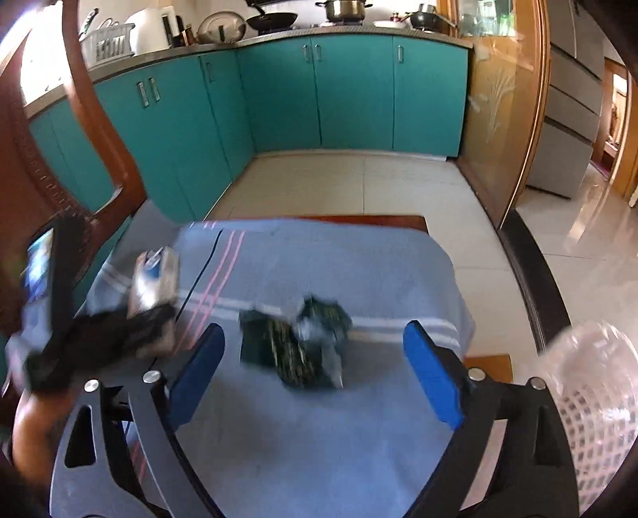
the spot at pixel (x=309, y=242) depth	0.255 metres.
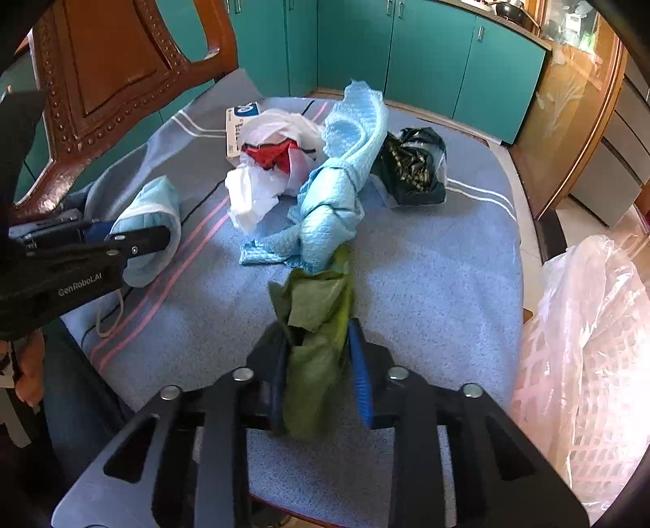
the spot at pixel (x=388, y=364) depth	0.083 metres.
